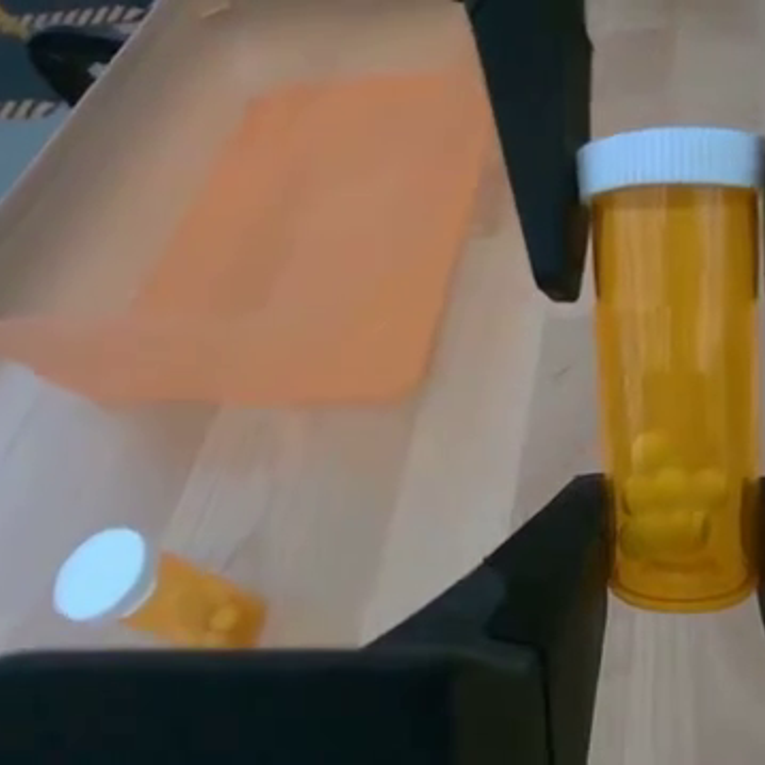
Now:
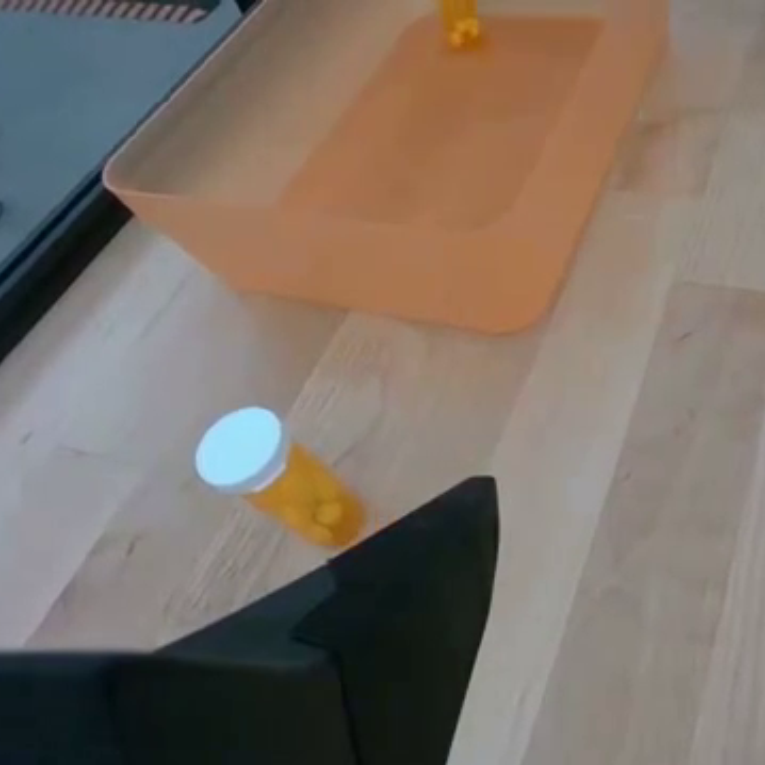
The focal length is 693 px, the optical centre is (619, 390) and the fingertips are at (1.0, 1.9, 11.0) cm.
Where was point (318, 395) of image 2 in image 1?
[199, 498]
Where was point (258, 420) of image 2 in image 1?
[120, 543]
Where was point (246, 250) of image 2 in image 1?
[97, 362]
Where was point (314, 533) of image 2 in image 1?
[208, 641]
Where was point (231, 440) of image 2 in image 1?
[90, 569]
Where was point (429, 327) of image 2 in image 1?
[306, 407]
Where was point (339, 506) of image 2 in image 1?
[234, 608]
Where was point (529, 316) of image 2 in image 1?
[407, 378]
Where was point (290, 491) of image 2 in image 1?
[173, 605]
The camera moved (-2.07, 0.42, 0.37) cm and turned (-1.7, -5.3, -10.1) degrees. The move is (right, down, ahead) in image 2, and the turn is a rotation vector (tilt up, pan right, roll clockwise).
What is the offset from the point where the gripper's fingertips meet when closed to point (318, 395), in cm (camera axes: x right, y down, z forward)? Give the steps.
Same point in image 1: (199, 498)
Lens distortion: small
Corrected for the turn = (199, 498) rotated by (1.7, 5.3, 10.1) degrees = (273, 406)
Shift in x = 273 - 318 = -45 px
Pixels from centre = 273 - 619 = -346 px
Depth = (focal length × move right - pixels from centre × move ahead) / shift = (693 × (-2.07) - (-346) × 0.37) / (-45) = (-1434.51 - (-128.02)) / (-45) = -1306.49 / (-45) = 29.0 cm
Right of the camera = (x - centre x) × depth / focal length = (318 - 619) × 29.0 / 693 = -12.6 cm
Down from the camera = (y - centre y) × depth / focal length = (395 - 390) × 29.0 / 693 = 0.2 cm
Offset = (right, down, depth) - fingertips = (-12.6, 0.2, 29.0) - (1.0, 1.9, 11.0) = (-13.6, -1.7, 18.0) cm
Between the fingers? no
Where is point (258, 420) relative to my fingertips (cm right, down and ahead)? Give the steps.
Same point in image 1: (120, 543)
Lens distortion: small
Corrected for the turn = (120, 543) rotated by (1.7, 5.3, 10.1) degrees = (197, 435)
Shift in x = 197 - 258 = -61 px
Pixels from centre = 197 - 619 = -422 px
Depth = (focal length × move right - pixels from centre × move ahead) / shift = (693 × (-2.07) - (-422) × 0.37) / (-61) = (-1434.51 - (-156.14)) / (-61) = -1278.37 / (-61) = 21.0 cm
Right of the camera = (x - centre x) × depth / focal length = (258 - 619) × 21.0 / 693 = -10.9 cm
Down from the camera = (y - centre y) × depth / focal length = (420 - 390) × 21.0 / 693 = 0.9 cm
Offset = (right, down, depth) - fingertips = (-10.9, 0.9, 21.0) - (1.0, 1.9, 11.0) = (-11.9, -1.0, 10.0) cm
Between the fingers? no
